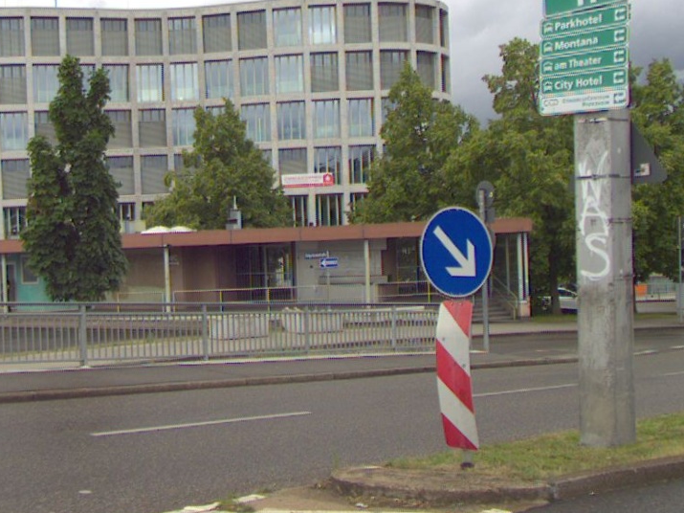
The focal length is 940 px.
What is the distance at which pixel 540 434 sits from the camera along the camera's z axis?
8198 mm

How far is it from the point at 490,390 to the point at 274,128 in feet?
213

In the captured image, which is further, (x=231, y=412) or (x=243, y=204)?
(x=243, y=204)

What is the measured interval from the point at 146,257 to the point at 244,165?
968 centimetres

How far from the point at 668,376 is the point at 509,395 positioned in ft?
13.2

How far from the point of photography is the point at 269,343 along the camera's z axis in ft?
57.7

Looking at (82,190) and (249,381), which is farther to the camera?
(82,190)

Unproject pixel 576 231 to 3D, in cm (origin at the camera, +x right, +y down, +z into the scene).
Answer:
(176, -19, 794)

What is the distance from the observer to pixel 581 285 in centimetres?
802

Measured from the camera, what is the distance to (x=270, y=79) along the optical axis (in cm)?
7580

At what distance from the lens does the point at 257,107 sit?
76.0 meters

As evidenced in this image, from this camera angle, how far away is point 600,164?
786 cm

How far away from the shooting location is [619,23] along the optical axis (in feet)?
25.2

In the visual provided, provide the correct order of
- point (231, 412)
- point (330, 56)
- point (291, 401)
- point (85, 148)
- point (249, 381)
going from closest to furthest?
point (231, 412)
point (291, 401)
point (249, 381)
point (85, 148)
point (330, 56)

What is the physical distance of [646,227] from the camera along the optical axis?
40785 millimetres

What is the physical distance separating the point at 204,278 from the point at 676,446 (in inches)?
1261

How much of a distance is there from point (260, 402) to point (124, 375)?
9.31 feet

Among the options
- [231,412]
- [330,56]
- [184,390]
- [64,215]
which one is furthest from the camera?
[330,56]

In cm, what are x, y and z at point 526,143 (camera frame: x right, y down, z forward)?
(790, -486, 4474)

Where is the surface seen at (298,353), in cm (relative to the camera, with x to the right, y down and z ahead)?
(-82, 170, 1738)

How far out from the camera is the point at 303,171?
249 feet

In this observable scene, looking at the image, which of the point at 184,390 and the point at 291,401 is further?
the point at 184,390

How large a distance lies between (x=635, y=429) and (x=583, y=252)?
153 cm
